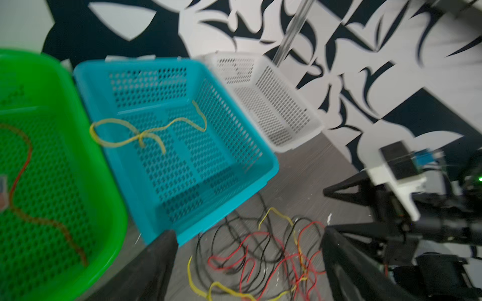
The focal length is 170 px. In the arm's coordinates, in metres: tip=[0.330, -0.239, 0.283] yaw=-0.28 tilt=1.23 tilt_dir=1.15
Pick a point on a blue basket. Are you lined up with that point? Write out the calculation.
Blue basket: pixel (181, 188)
Where the gripper would land, going straight down: (187, 283)
Gap right in the picture ≈ -0.047 m
Gap up in the picture ≈ 0.145 m
Picture right, in the arm's axes = (cos(yaw), sin(yaw)) = (cos(-0.28), sin(-0.28)) = (0.961, -0.276)
Picture up, in the arm's axes = (-sin(yaw), cos(yaw)) = (0.276, 0.961)
Move = gap right × picture right + gap up × picture up = -0.047 × (0.961, -0.276) + 0.145 × (0.276, 0.961) = (-0.005, 0.152) m
Goal = tip + move = (0.330, -0.239) + (-0.005, 0.152) = (0.325, -0.087) m
Distance to move = √((-0.005)² + 0.152²) = 0.152 m
Lined up (within 0.02 m)? 0.152 ≥ 0.02, so no
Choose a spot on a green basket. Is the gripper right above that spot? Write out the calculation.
Green basket: pixel (67, 191)
Where the gripper would land, going straight down: (187, 283)
Gap right in the picture ≈ -0.216 m
Gap up in the picture ≈ 0.104 m
Picture right, in the arm's axes = (cos(yaw), sin(yaw)) = (cos(-0.28), sin(-0.28)) = (0.961, -0.276)
Picture up, in the arm's axes = (-sin(yaw), cos(yaw)) = (0.276, 0.961)
Move = gap right × picture right + gap up × picture up = -0.216 × (0.961, -0.276) + 0.104 × (0.276, 0.961) = (-0.179, 0.160) m
Goal = tip + move = (0.330, -0.239) + (-0.179, 0.160) = (0.151, -0.079) m
Distance to move = √((-0.179)² + 0.160²) = 0.240 m
Lined up (within 0.02 m)? 0.240 ≥ 0.02, so no
